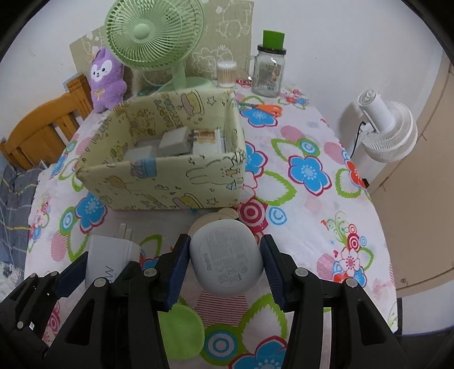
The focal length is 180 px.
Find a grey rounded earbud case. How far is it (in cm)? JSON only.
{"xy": [226, 258], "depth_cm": 10.2}
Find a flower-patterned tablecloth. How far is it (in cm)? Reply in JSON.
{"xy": [309, 199], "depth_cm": 24.3}
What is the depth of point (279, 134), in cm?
32.0
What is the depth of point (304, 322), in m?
0.05
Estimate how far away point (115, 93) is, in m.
0.37
